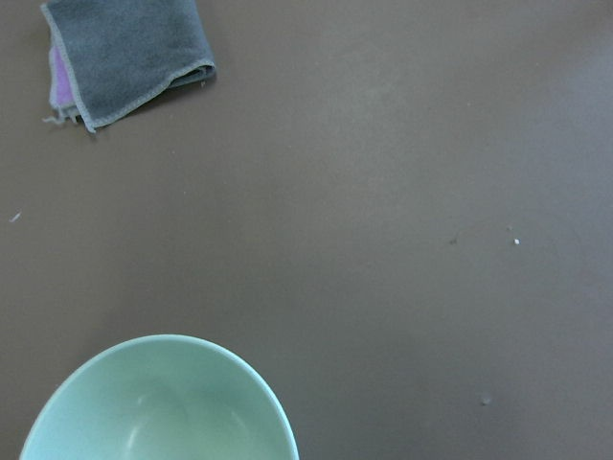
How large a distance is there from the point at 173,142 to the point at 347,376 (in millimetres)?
205

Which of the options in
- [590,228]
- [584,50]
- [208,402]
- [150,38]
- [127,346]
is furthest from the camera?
[150,38]

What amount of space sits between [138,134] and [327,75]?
14.9cm

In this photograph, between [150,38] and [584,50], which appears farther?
[150,38]

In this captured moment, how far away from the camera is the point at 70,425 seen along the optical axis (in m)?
0.230

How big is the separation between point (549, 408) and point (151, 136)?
12.34 inches

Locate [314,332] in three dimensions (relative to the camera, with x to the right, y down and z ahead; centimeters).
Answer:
(0.5, 6.3, 27.1)

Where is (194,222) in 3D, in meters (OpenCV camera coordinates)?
(-0.077, -0.004, 0.303)

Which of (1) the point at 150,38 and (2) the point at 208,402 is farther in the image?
(1) the point at 150,38

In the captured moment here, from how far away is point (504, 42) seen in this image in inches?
12.81

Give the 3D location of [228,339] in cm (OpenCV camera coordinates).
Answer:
(-4.9, 6.9, 27.4)

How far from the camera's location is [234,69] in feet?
1.124

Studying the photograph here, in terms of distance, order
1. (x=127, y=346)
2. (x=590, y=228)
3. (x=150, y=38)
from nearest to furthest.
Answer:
(x=127, y=346), (x=590, y=228), (x=150, y=38)

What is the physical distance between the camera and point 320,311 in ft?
0.900

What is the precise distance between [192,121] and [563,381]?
29.6 centimetres

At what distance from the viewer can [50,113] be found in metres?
0.347

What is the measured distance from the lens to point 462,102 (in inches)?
12.32

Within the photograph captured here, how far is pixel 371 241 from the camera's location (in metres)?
0.286

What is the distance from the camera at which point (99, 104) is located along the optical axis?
1.097 ft

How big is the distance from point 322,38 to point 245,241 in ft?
0.565

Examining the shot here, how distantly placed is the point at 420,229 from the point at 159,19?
0.265m

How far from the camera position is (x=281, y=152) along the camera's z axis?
12.37 inches

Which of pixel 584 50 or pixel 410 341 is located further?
pixel 584 50
